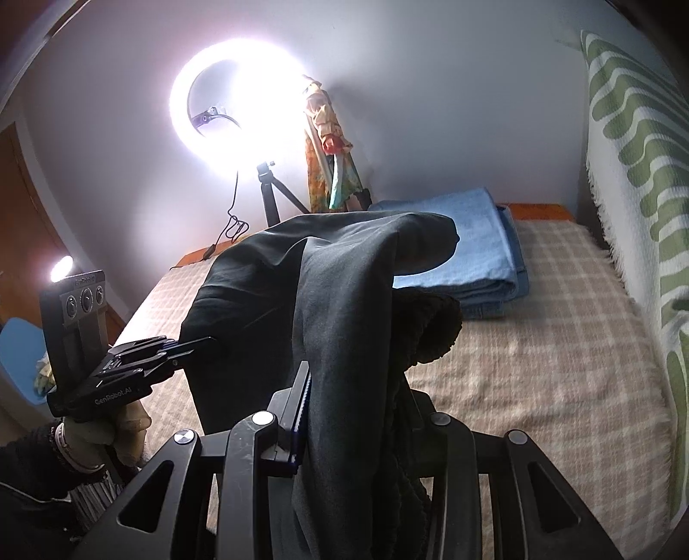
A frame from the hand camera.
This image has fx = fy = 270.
Question: what is distance of the spot at 367,84 to the camera
Answer in cm.
Answer: 38.5

Question: Between the spot at 264,438 and the spot at 551,205, what's the distance? Answer in cm.
Answer: 65.4

Question: Which of the spot at 551,144 and the spot at 551,205 is at the front, depth-wise?
Answer: spot at 551,144

Question: What's the camera depth reading for the spot at 571,359? Answer in cm.
Answer: 21.7

